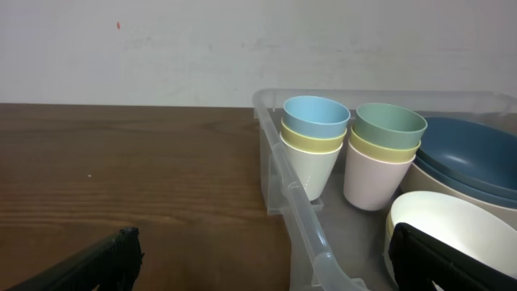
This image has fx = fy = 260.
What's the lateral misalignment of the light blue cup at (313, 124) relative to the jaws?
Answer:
5.5 centimetres to the right
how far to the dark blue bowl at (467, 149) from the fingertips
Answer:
Around 42.1 centimetres
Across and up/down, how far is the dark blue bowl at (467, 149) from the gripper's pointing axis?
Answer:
30.5 centimetres to the right; 10.1 centimetres down
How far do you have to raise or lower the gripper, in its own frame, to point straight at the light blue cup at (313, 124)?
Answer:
2.7 centimetres down
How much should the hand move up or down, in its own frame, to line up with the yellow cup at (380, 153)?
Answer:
5.7 centimetres down
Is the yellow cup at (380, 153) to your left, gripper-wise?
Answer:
No
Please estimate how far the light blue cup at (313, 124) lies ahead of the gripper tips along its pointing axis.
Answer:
Around 18.4 centimetres
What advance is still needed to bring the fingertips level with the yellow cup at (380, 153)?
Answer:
Around 17.6 centimetres
